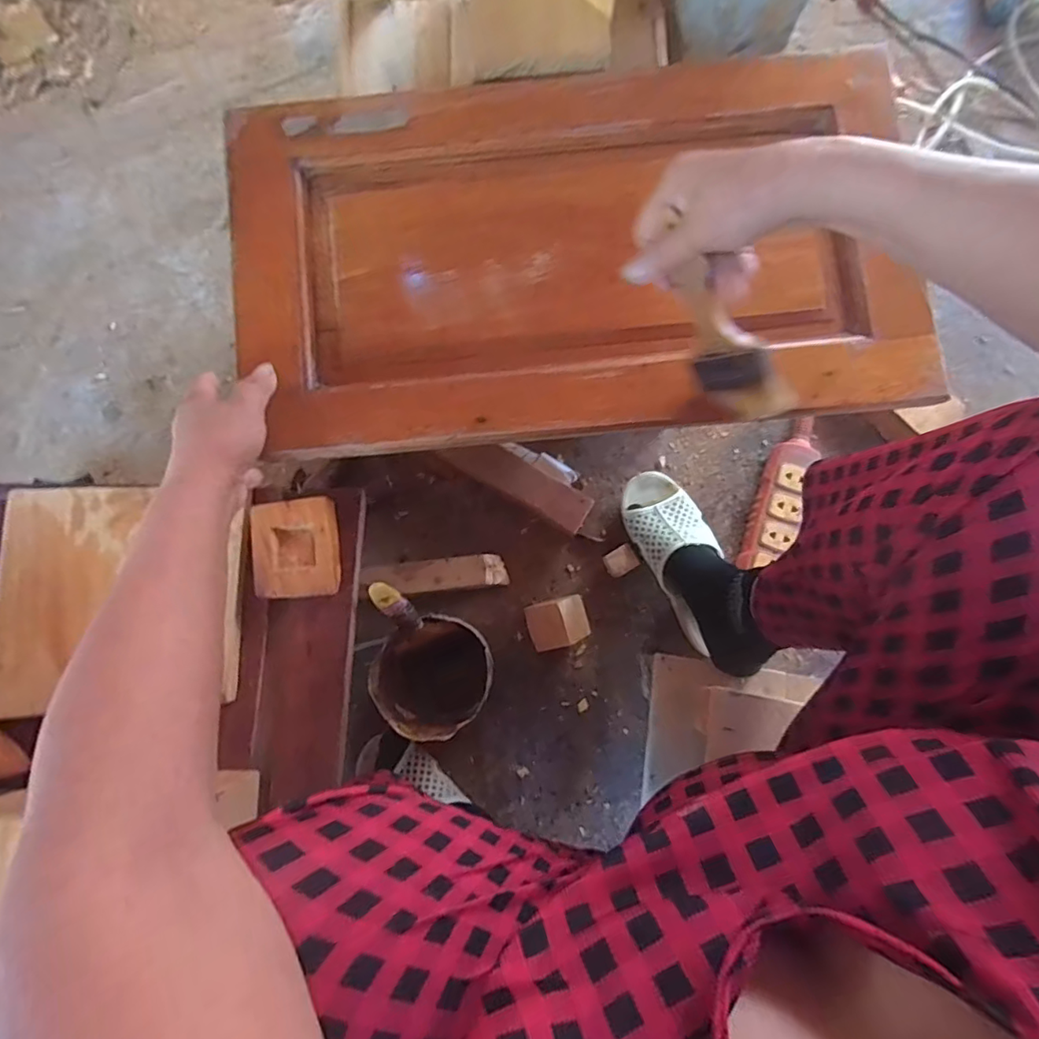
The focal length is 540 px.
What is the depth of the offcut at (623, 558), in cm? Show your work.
Opposite edges: (606, 571), (635, 552)
Actual size ~ 4.1 cm
Size in the image = sqrt((635 - 606)**2 + (571 - 552)**2) = 35 px
Distance from the camera = focal length * actual size / size in the image = 540 * 4.1 / 35 = 63.3 cm
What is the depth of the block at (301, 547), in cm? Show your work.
Opposite edges: (297, 498), (297, 599)
Actual size ~ 8.7 cm
Size in the image = 599 - 498 = 101 px
Distance from the camera = focal length * actual size / size in the image = 540 * 8.7 / 101 = 46.5 cm
